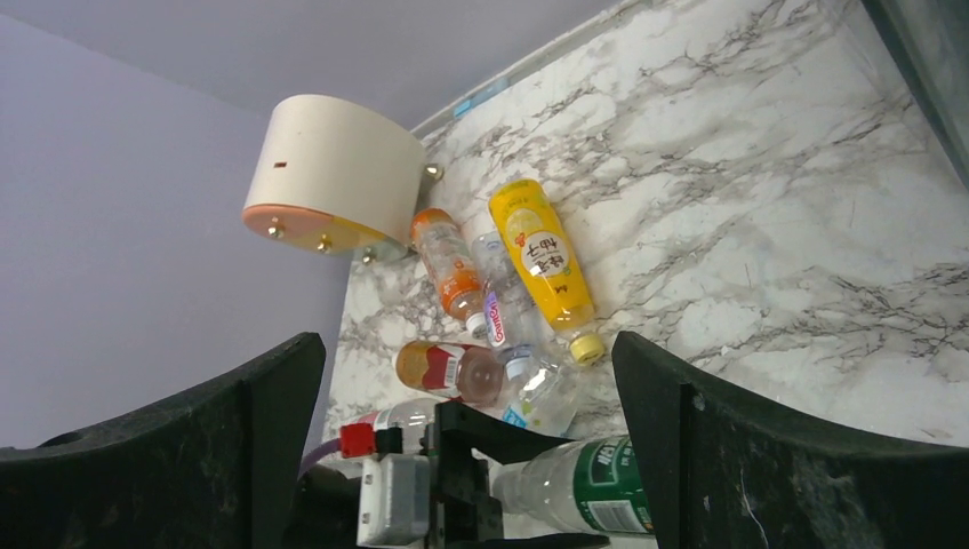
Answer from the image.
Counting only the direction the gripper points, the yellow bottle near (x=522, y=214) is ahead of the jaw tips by 31.4 centimetres.
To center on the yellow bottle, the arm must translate right.
